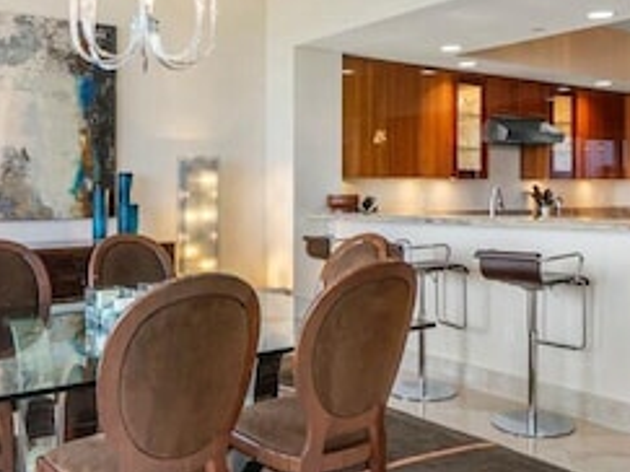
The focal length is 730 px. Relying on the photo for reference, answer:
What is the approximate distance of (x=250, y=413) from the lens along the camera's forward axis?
2.70m

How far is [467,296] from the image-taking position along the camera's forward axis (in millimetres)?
5004

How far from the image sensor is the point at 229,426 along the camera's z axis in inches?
83.7

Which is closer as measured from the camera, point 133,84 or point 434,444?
point 434,444

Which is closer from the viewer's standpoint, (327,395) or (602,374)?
(327,395)

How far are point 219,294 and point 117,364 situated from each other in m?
0.31

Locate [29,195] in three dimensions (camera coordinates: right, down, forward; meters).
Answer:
(-1.92, -0.28, 4.90)

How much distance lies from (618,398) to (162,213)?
3366 millimetres

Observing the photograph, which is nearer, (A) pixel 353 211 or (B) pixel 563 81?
(A) pixel 353 211

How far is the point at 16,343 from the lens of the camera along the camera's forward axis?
2.77 meters

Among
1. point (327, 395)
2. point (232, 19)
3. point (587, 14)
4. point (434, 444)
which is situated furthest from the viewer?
point (232, 19)

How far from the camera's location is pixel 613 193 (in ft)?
28.4

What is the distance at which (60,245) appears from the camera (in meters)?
4.78

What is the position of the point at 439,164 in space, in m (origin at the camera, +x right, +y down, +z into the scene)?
(1.15, -0.66, 6.65)

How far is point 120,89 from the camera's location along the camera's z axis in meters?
5.26

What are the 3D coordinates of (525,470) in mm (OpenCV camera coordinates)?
(977, 1087, 3398)

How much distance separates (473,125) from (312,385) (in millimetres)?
5154

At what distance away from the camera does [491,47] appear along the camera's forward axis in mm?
5988

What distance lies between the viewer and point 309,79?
19.1 ft

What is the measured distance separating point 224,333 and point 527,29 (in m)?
4.02

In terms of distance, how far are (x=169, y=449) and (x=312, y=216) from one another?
3920 millimetres

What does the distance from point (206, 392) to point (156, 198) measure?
3628mm

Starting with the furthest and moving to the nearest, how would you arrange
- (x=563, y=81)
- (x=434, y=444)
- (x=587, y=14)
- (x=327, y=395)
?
(x=563, y=81), (x=587, y=14), (x=434, y=444), (x=327, y=395)
